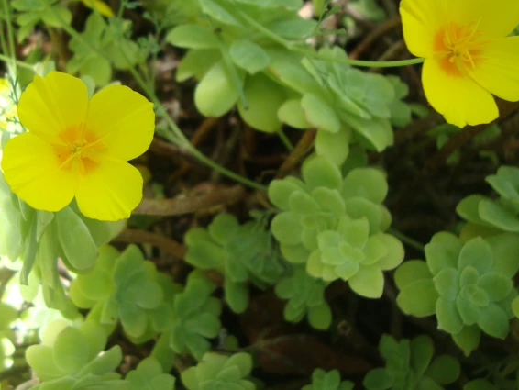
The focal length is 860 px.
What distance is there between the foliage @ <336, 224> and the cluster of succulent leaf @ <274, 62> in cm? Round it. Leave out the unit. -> 6
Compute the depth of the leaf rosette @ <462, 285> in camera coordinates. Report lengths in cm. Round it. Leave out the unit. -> 30
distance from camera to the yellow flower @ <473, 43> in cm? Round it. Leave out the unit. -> 29
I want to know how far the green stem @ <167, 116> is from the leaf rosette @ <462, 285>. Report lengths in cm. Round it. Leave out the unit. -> 12
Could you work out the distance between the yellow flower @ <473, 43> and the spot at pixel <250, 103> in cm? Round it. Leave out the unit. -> 8
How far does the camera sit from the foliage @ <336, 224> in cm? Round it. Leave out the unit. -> 31
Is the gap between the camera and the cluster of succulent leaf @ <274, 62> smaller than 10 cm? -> no
